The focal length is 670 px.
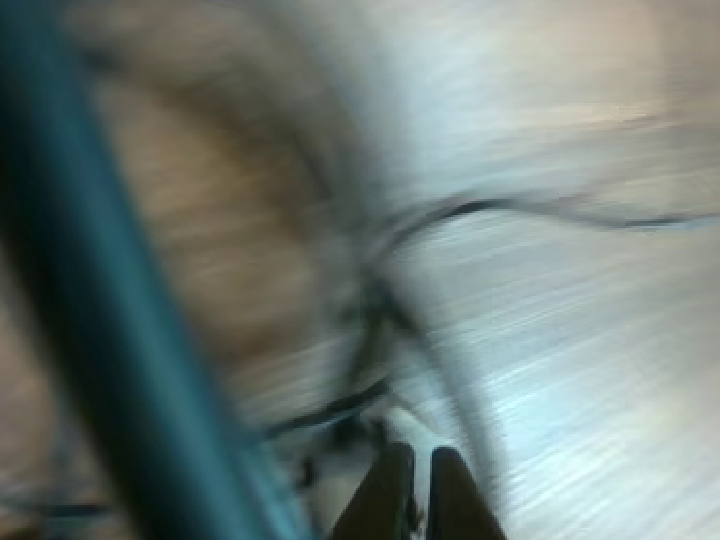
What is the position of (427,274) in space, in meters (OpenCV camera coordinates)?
(0.021, 0.001, 0.205)

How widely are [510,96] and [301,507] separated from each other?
13.9 cm

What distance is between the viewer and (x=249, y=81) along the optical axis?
6.26 inches

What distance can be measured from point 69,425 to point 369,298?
0.266 feet

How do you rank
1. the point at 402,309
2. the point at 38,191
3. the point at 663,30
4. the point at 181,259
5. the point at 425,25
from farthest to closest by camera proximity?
the point at 663,30
the point at 402,309
the point at 425,25
the point at 181,259
the point at 38,191

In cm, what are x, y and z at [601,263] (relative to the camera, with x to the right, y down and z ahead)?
(9.5, -0.2, 25.6)

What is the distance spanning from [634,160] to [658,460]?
157 mm

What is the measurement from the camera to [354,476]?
0.680 ft

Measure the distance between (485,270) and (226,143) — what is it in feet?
0.32

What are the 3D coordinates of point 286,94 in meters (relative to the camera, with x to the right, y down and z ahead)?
(-0.018, -0.043, 0.165)

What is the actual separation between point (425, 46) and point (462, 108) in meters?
0.02

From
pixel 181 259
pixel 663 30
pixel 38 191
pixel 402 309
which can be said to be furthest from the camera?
pixel 663 30

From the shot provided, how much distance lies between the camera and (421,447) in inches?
8.73

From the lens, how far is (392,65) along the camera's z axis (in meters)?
0.18

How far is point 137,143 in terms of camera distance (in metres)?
0.15

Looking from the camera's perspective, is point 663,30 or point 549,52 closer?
point 549,52

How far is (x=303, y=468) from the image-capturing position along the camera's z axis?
195 mm

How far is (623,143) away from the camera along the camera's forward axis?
0.808 feet

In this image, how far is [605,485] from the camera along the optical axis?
296mm

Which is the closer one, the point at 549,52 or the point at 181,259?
the point at 181,259

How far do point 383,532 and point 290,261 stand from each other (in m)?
0.11

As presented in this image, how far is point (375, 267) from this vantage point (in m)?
0.19

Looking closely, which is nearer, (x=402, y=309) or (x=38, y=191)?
(x=38, y=191)
